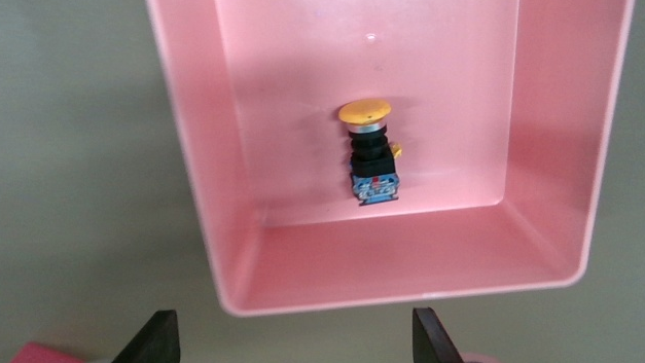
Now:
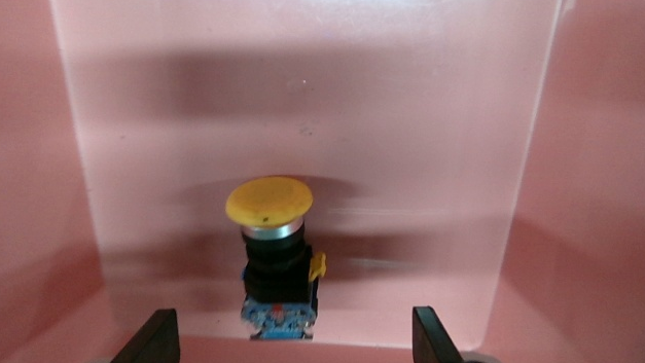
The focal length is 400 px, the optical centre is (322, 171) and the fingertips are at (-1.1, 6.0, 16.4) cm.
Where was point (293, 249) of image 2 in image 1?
[382, 139]
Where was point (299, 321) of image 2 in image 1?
[389, 187]
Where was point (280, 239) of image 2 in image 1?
[374, 131]
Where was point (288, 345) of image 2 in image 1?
[380, 213]
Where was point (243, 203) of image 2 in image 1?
[351, 111]
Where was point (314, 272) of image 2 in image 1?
[395, 153]
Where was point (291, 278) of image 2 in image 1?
[383, 157]
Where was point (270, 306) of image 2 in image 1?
[371, 179]
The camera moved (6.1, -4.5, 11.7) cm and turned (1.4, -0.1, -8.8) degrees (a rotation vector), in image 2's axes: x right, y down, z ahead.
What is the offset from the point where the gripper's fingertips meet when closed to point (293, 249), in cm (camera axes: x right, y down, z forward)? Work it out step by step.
In image 1: (382, 139)
Lens distortion: small
With the camera's turn undone = (382, 139) rotated by (-1.4, 0.1, 8.8) degrees = (386, 158)
Parallax in x = 386 - 293 = 93 px
Pixels from centre = 386 - 322 = 64 px
Depth = (focal length * move right - pixels from centre * move ahead) / parallax = (400 * 6.1 - 64 * 11.7) / 93 = (2440 - 748.8) / 93 = 1691.2 / 93 = 18.2 cm
Right of the camera = (x - centre x) * depth / focal length = (293 - 322) * 18.2 / 400 = -1.3 cm
Down from the camera = (y - centre y) * depth / focal length = (249 - 171) * 18.2 / 400 = 3.5 cm
Offset = (right, down, depth) - fingertips = (-1.3, 3.5, 18.2) - (-1.1, 6.0, 16.4) = (-0.2, -2.5, 1.8) cm
Is that point where the fingertips would close? no
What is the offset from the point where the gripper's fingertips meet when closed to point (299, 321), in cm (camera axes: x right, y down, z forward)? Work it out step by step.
In image 1: (389, 187)
Lens distortion: small
With the camera's turn undone = (389, 187) rotated by (-1.4, 0.1, 8.8) degrees = (386, 207)
Parallax in y = 207 - 321 = -114 px
Pixels from centre = 207 - 171 = 36 px
Depth = (focal length * move down - pixels from centre * move ahead) / parallax = (400 * (-4.5) - 36 * 11.7) / (-114) = (-1800 - 421.2) / (-114) = -2221.2 / (-114) = 19.5 cm
Right of the camera = (x - centre x) * depth / focal length = (299 - 322) * 19.5 / 400 = -1.1 cm
Down from the camera = (y - centre y) * depth / focal length = (321 - 171) * 19.5 / 400 = 7.3 cm
Offset = (right, down, depth) - fingertips = (-1.1, 7.3, 19.5) - (-1.1, 6.0, 16.4) = (0.0, 1.3, 3.1) cm
Is that point where the fingertips would close? no
